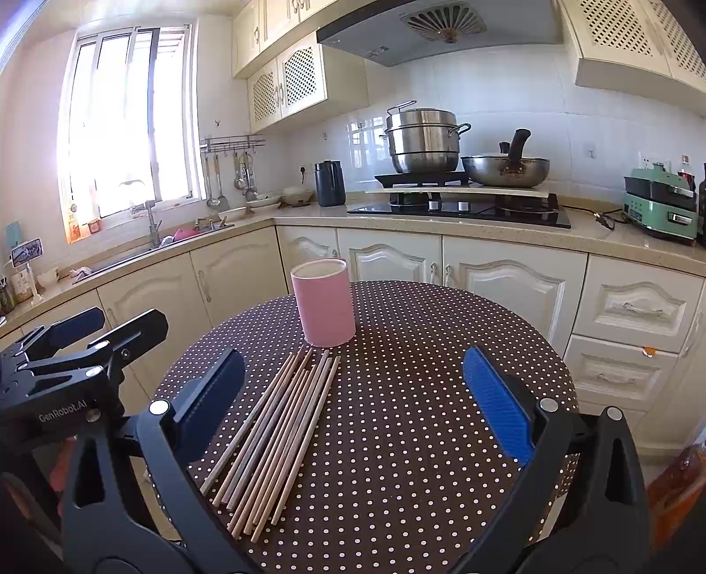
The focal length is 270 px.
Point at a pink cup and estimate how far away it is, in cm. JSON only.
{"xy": [322, 284], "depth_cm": 35.7}
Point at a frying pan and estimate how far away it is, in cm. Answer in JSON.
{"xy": [511, 170], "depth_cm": 66.0}
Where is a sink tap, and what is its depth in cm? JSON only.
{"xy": [155, 239], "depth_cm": 113.4}
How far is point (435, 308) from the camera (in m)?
0.460
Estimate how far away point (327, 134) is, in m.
1.594
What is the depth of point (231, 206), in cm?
159.1
